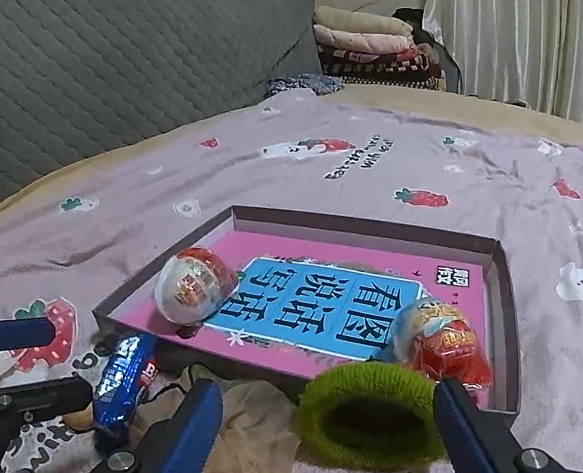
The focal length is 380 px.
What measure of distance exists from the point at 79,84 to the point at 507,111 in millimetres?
1385

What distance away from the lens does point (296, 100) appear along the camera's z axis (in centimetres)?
110.3

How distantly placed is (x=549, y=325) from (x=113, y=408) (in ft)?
1.080

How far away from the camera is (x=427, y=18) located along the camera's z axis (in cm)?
225.4

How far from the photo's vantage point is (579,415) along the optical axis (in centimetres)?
18.3

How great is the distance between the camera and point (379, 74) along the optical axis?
1.853 m

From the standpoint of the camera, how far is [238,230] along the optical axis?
0.456m

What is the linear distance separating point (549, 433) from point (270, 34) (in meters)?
1.651

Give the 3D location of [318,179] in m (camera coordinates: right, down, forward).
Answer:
(0.042, -0.090, 0.586)

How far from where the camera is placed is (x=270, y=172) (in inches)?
23.72

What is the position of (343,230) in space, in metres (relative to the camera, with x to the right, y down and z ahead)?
(0.056, -0.007, 0.409)

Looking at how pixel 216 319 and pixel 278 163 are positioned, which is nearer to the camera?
pixel 216 319

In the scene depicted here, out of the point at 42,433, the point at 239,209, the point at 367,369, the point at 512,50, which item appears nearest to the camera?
the point at 367,369

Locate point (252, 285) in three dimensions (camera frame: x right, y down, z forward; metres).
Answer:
(-0.036, 0.045, 0.346)

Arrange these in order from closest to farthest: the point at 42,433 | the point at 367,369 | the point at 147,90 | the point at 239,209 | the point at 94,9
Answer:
the point at 367,369, the point at 42,433, the point at 239,209, the point at 94,9, the point at 147,90

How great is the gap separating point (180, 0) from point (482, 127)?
98.1cm

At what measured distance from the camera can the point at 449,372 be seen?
19.0cm

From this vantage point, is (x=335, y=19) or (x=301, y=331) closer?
(x=301, y=331)

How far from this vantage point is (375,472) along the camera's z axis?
0.174 m

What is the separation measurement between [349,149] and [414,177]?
0.164m

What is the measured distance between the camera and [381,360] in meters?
0.246

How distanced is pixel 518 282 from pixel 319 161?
0.406 metres

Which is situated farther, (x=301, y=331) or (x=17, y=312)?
(x=17, y=312)
